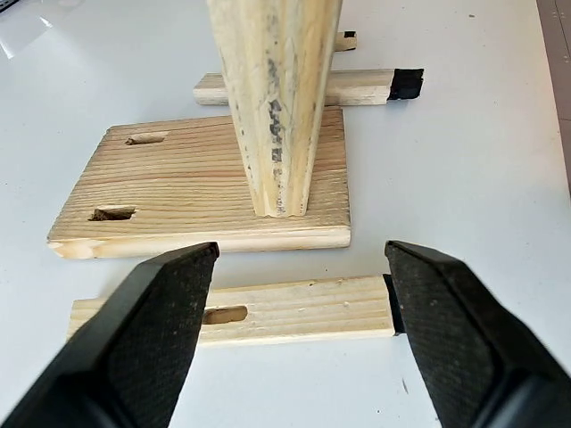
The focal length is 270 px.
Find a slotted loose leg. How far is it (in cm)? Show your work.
Location: (268, 312)
Endpoints: (294, 282), (297, 339)
Apparent size = sqrt((297 - 294)^2 + (339 - 282)^2) = 57 px
True size: about 3.3 cm
Distance from the camera = focal length * true size / apparent size = 270 * 3.3 / 57 = 15.6 cm
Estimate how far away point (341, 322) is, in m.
0.152
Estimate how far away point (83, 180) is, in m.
0.233
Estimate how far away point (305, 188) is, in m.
0.173
